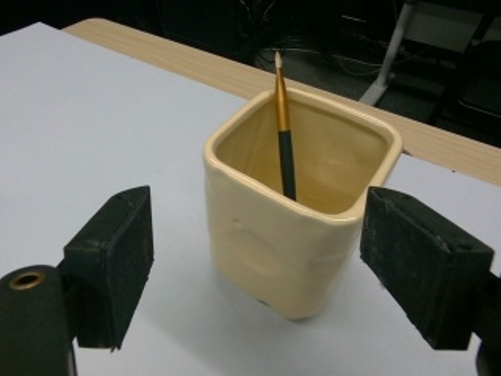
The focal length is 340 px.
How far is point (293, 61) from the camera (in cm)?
180.2
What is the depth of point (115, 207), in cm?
8.5
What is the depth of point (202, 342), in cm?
21.0
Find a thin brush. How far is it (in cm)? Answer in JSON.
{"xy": [282, 130], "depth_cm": 19.4}
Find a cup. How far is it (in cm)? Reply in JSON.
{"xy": [299, 212], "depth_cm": 13.8}
